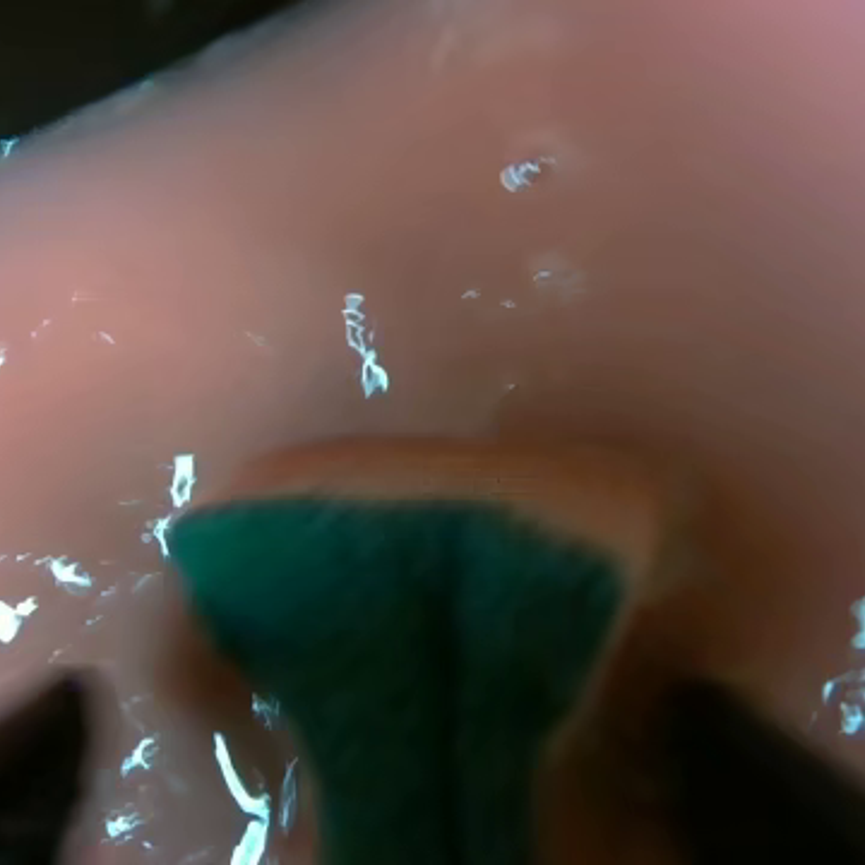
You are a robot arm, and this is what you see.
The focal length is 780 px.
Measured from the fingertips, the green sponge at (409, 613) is 2 cm away.
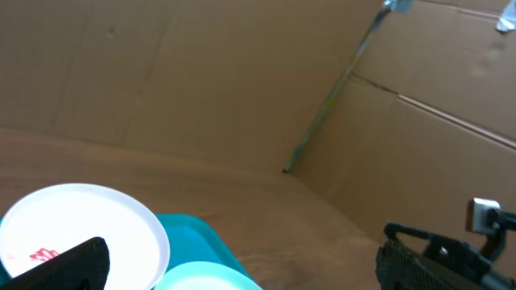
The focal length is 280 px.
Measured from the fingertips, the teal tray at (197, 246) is 38 cm away.
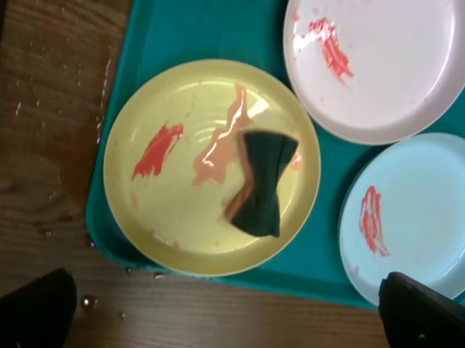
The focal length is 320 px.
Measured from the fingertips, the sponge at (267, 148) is 18 cm away.
